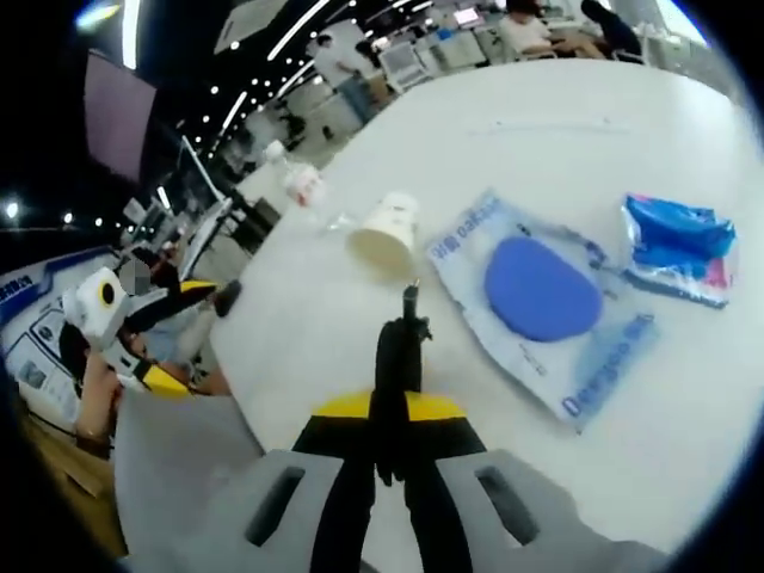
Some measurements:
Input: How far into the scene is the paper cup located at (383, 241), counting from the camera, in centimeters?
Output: The paper cup located at (383, 241) sits about 23.9cm away.
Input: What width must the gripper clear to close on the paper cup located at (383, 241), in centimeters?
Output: 5.6cm, roughly.
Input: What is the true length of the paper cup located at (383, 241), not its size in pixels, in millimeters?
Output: Roughly 80mm at its longest.
